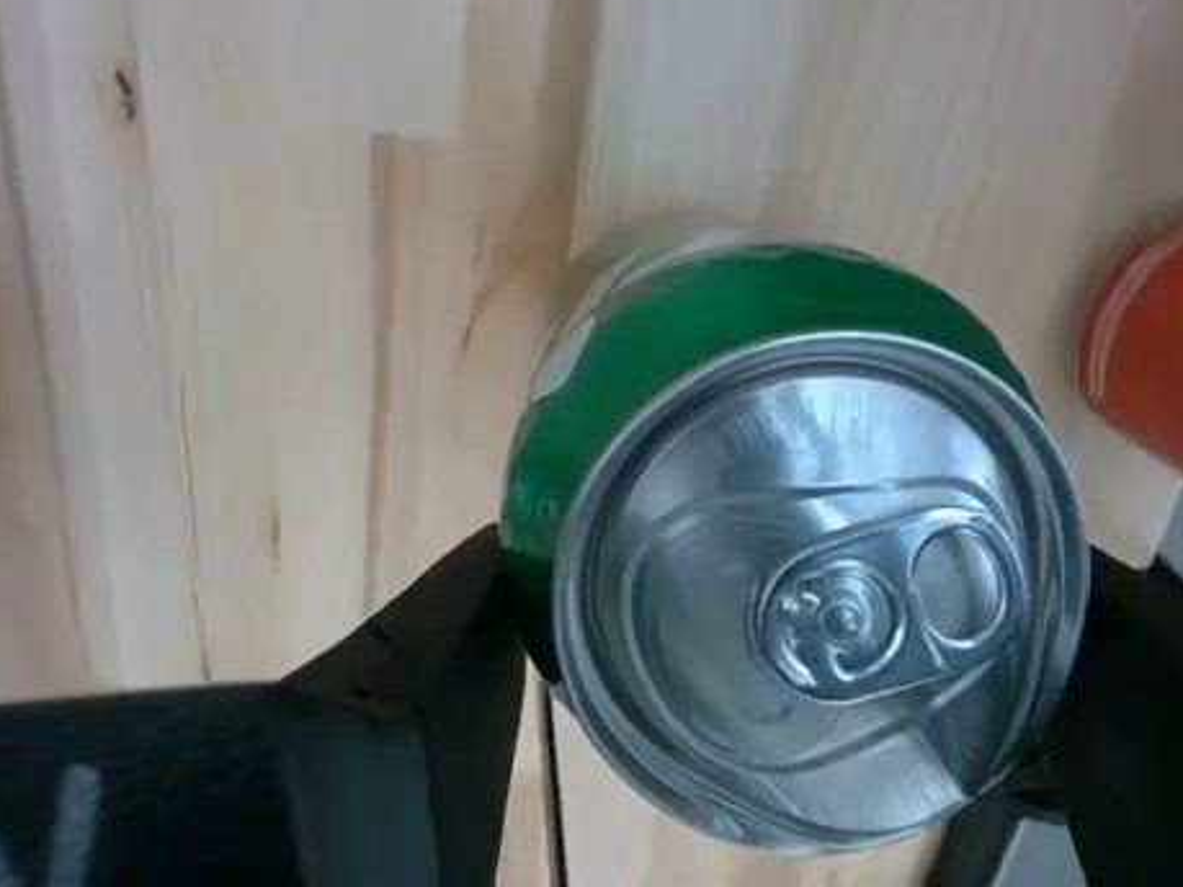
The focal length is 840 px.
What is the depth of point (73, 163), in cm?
19.0
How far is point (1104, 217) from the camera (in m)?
0.204
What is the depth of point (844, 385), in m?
0.078
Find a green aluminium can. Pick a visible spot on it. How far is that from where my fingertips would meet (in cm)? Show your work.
Where the fingertips would meet: at (779, 568), depth ≈ 10.9 cm
Green aluminium can: at (792, 516), depth ≈ 8.0 cm
Ahead = object depth − fingertip depth = 8.0 − 10.9 = -2.9 cm
Right of the fingertips ≈ -0.1 cm
Down from the fingertips ≈ -1.0 cm
Distance = √(ahead² + right² + down²) = √((-2.9)² + (-0.1)² + (-1.0)²) = 3.1 cm
